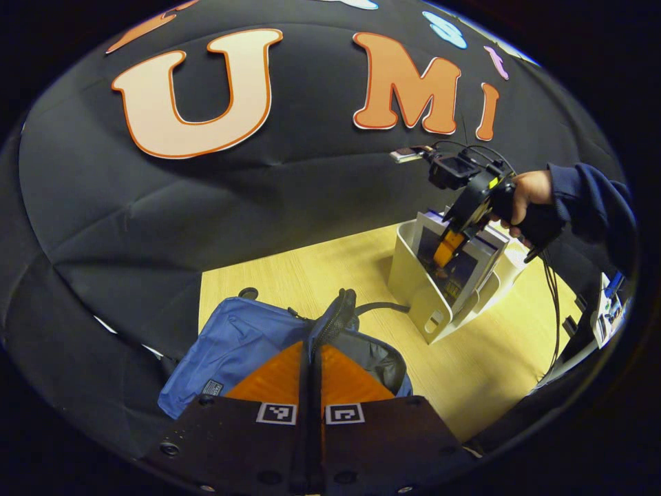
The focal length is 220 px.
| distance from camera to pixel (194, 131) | 11.8 in |
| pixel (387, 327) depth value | 18.8 in |
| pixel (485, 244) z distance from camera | 12.0 in |
